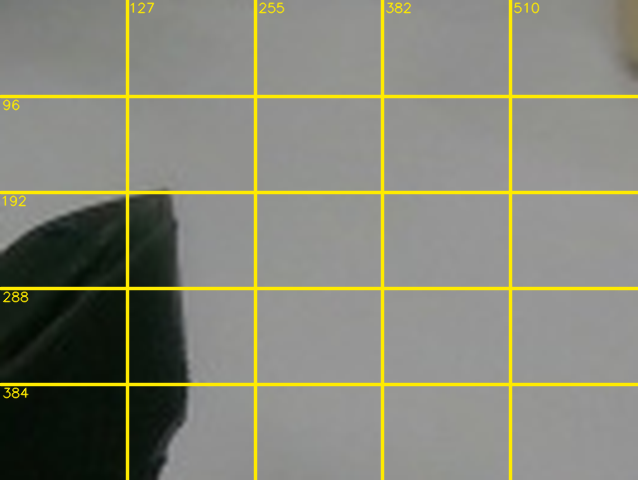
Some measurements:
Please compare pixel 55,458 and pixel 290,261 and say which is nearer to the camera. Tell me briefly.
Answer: Pixel 55,458 is closer to the camera.
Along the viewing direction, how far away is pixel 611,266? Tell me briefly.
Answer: Maybe 249 millimeters.
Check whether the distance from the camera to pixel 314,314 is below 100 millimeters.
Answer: No
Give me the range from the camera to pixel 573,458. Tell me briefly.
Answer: 210 millimeters.
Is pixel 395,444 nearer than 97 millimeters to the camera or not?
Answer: No
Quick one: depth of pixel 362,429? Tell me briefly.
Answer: 226 millimeters, roughly.
